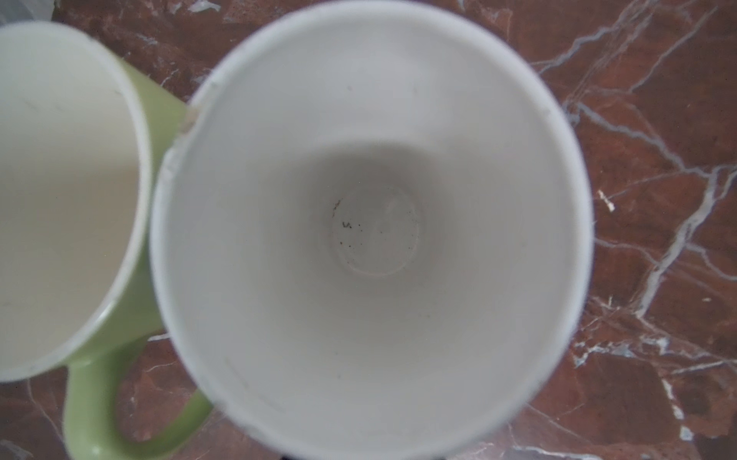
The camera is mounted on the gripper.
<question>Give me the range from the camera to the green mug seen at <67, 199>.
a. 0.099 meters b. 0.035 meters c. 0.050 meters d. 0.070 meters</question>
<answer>a. 0.099 meters</answer>
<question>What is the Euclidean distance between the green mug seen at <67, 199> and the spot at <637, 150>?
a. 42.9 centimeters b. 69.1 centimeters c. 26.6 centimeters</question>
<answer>c. 26.6 centimeters</answer>
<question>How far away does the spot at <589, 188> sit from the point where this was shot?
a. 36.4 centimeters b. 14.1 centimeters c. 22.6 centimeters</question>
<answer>b. 14.1 centimeters</answer>
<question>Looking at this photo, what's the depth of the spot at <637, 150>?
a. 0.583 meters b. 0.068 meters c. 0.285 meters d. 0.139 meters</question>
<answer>d. 0.139 meters</answer>
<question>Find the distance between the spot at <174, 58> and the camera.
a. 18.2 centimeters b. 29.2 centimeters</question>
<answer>a. 18.2 centimeters</answer>
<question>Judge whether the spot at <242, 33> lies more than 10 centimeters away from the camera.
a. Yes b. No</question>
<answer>a. Yes</answer>
